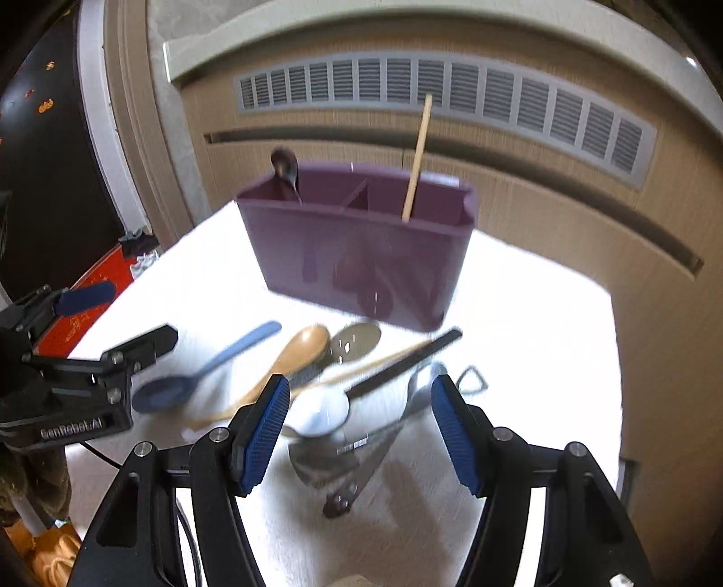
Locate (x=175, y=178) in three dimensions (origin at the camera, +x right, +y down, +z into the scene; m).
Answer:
(-0.410, -0.285, 0.470)

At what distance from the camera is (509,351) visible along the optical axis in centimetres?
21.3

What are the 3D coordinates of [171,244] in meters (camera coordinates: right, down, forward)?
(-0.477, -0.154, 0.572)

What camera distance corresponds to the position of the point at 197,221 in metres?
0.58

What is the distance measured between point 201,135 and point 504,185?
582 mm

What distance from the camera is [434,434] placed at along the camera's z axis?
6.92 inches

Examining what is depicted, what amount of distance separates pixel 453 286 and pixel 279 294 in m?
0.17

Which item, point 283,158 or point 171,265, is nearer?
point 283,158

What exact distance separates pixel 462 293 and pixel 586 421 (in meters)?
0.17

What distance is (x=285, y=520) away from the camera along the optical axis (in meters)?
0.14

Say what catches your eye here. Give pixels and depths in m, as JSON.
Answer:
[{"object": "wooden spoon", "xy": [293, 356], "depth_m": 0.213}, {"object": "white spoon", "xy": [323, 411], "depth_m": 0.191}, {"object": "purple utensil holder", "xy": [361, 253], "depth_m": 0.193}, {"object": "slotted metal spoon", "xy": [357, 341], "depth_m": 0.230}, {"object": "dark spoon", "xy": [285, 167], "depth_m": 0.236}, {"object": "blue spoon", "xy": [238, 346], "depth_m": 0.231}]

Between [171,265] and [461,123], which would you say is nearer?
[461,123]

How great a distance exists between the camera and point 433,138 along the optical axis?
27.1 centimetres

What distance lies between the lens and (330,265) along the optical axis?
213mm

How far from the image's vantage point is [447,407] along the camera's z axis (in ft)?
0.31

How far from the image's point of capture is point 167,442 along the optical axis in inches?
6.58

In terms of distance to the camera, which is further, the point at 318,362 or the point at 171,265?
the point at 171,265

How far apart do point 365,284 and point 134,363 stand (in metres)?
0.17
